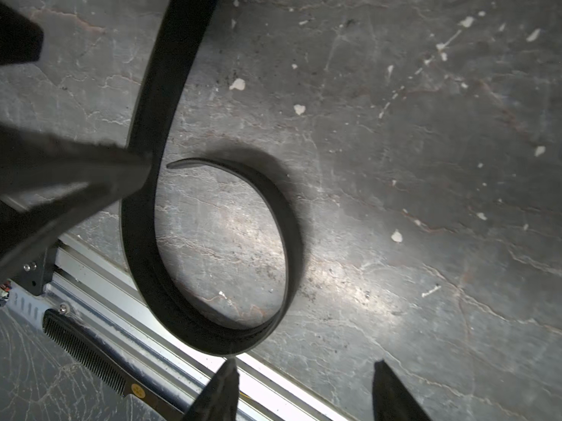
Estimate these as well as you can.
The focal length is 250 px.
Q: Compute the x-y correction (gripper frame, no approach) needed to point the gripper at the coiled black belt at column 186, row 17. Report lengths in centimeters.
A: Move the gripper 8.9cm to the left and 13.1cm up.
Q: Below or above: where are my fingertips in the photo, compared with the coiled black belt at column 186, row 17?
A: In the photo, the fingertips are below the coiled black belt at column 186, row 17.
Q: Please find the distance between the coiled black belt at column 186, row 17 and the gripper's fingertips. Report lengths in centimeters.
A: Around 22.5cm to the coiled black belt at column 186, row 17.
